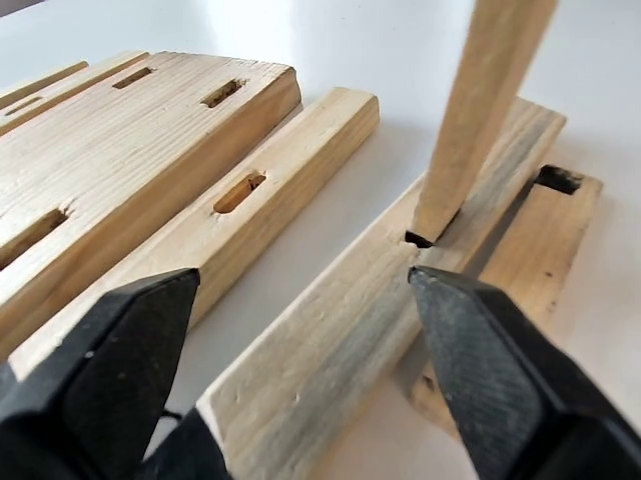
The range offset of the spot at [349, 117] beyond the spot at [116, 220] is 3.7 cm.
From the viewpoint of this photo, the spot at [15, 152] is 17.1 cm away.
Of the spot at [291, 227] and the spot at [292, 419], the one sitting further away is the spot at [291, 227].
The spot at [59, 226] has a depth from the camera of 13.0 cm.
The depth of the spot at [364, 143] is 18.9 cm.
